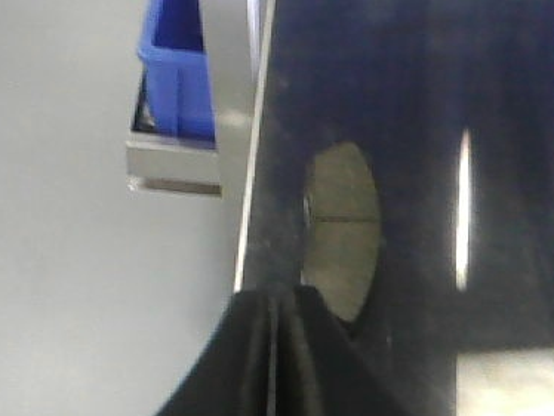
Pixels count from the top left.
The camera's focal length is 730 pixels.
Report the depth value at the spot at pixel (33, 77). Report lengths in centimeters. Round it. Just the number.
151
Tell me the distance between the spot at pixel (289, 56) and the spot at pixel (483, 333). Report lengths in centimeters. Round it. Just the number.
19
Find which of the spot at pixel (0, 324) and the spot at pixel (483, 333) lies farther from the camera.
spot at pixel (0, 324)
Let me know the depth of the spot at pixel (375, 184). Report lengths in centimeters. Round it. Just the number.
37
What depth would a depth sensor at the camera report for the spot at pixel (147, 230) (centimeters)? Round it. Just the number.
129
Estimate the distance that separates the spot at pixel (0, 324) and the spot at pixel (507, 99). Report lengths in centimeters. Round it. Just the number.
101
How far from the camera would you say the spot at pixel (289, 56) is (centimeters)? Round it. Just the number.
43
